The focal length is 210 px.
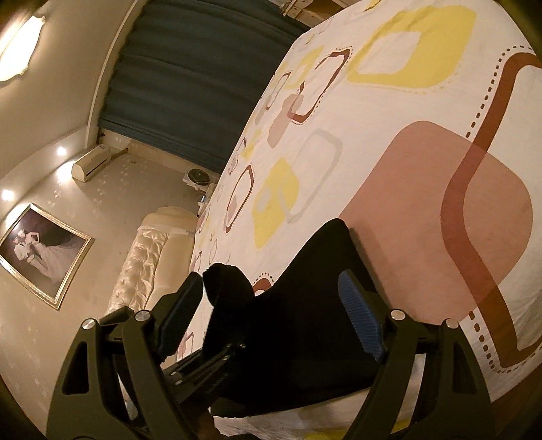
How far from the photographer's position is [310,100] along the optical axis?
0.454 meters

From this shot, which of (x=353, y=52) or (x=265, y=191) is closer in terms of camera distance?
(x=353, y=52)

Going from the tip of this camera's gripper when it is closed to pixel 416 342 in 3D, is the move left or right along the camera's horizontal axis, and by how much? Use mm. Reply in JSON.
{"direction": "right", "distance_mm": 54}

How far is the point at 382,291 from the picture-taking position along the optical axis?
156 mm

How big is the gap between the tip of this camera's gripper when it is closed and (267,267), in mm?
254

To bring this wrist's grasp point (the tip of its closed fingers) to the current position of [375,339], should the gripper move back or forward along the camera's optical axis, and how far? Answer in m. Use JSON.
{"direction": "back", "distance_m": 0.064}

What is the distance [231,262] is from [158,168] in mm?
3101

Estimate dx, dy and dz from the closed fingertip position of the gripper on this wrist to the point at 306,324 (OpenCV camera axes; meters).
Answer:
(0.034, 0.070, 0.060)

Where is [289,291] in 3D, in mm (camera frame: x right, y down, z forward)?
(21, 82, 225)

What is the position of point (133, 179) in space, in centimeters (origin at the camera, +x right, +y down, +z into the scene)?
(-197.9, -56.0, 249.2)

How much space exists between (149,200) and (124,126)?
4.806ft

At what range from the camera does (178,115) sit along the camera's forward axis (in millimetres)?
2572

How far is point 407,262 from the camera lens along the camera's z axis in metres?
0.144

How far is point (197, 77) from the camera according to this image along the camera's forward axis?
2279 mm

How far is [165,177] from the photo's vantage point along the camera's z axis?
2.872 m

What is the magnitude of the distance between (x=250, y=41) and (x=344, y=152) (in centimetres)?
293.3

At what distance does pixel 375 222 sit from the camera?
190mm

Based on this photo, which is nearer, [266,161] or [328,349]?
[328,349]

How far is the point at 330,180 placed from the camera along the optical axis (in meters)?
0.288

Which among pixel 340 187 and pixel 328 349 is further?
pixel 340 187

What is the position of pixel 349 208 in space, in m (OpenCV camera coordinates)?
(0.092, -0.012, 0.233)

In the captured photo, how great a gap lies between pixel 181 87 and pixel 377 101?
10.027 ft

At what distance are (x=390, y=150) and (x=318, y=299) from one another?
176 mm

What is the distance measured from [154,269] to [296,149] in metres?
1.502

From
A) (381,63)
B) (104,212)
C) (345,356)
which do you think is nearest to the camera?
(345,356)

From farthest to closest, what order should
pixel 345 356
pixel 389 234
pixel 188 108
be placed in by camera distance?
pixel 188 108
pixel 389 234
pixel 345 356

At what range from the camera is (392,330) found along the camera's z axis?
0.214ft
